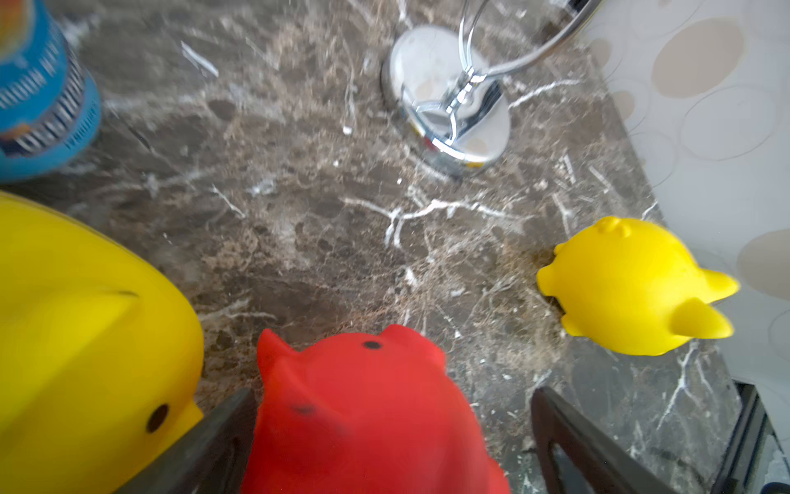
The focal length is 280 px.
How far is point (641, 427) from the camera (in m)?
0.31
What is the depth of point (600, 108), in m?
0.47
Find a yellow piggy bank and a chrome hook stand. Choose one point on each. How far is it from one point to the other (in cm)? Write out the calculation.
Yellow piggy bank: at (635, 292), depth: about 21.4 cm
Chrome hook stand: at (440, 83), depth: about 25.8 cm
Gap in the image plane: about 22.7 cm
Depth gap = 25.8 - 21.4 = 4.4 cm
Straight-line distance = sqrt(gap in the image plane^2 + depth gap^2) = sqrt(22.7^2 + 4.4^2) = 23.1 cm
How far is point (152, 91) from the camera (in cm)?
16.7
